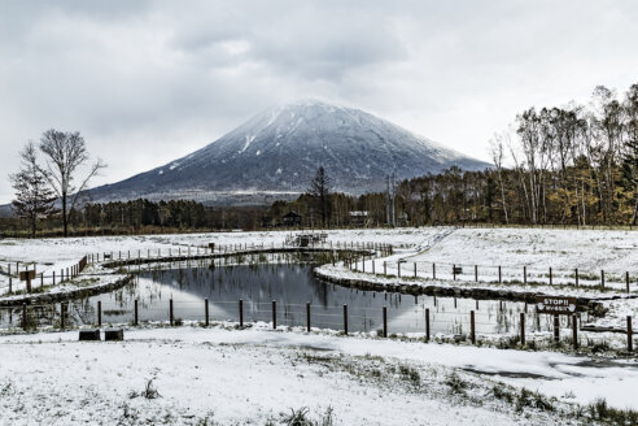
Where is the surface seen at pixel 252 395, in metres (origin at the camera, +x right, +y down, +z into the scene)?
(-1.30, 3.48, 9.00)

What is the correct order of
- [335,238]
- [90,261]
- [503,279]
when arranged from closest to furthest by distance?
[503,279]
[90,261]
[335,238]

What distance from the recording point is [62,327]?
17.9 meters

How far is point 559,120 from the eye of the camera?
63724 millimetres

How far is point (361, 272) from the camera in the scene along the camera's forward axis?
1464 inches

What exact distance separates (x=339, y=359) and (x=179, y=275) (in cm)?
3005

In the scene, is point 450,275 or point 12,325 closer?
point 12,325

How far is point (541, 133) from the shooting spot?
6674cm

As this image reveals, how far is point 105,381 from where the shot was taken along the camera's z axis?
9096 mm

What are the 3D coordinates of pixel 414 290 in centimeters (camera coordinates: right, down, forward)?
(588, 485, 3043)

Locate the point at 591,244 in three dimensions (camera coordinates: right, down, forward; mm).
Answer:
(22667, 2658, 41877)

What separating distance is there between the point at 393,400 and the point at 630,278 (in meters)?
28.3

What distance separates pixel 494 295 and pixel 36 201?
71.4 metres

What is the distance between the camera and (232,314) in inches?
954

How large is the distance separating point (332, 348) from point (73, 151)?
2460 inches

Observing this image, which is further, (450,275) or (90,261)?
(90,261)

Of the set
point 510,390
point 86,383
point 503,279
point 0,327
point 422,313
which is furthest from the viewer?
point 503,279

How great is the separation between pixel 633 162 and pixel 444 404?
62905 mm

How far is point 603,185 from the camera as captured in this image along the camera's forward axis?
69048 millimetres

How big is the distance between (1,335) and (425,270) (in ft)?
97.9

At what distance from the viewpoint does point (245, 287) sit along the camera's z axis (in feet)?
112

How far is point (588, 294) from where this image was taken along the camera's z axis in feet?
83.8

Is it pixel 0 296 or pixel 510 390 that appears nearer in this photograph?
pixel 510 390
